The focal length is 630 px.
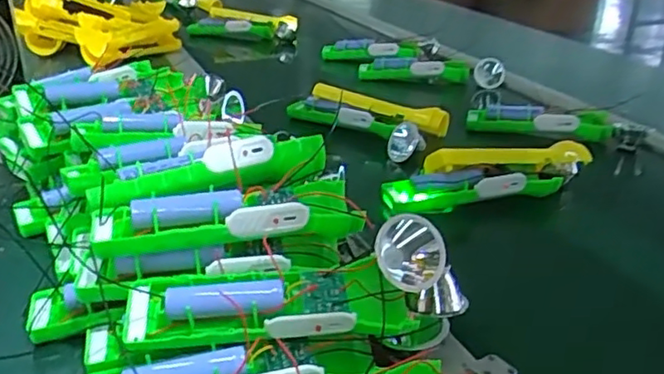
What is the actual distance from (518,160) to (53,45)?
2.667ft

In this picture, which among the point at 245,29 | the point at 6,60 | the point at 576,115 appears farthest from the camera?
the point at 245,29

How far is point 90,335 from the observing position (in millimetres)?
395

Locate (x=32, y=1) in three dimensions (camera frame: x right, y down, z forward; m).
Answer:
(-0.525, -0.325, 1.113)

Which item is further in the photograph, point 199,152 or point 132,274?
point 199,152

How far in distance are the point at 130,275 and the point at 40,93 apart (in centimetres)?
30.6

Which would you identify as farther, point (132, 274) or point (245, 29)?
point (245, 29)

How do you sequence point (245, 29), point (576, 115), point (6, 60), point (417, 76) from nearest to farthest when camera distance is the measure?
point (6, 60) < point (576, 115) < point (417, 76) < point (245, 29)

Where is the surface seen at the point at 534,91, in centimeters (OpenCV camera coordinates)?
(31.4, -14.8, 98.3)

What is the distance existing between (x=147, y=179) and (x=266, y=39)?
891 millimetres

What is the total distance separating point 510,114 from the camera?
2.553 feet

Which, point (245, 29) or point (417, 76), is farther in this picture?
point (245, 29)

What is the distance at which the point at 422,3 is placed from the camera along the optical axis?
1.837m

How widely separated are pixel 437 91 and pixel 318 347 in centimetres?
72.6

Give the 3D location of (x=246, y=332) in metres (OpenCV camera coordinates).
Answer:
(-0.048, 0.082, 0.357)

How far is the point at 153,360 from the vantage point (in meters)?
0.354

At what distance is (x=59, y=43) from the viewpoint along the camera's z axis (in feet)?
3.491

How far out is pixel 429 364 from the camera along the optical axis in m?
0.353

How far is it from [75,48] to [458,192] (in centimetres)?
79.2

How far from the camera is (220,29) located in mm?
1294

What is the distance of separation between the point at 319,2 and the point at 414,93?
2.540 ft

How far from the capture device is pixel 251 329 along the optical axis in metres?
0.358

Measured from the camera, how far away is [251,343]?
35.7cm
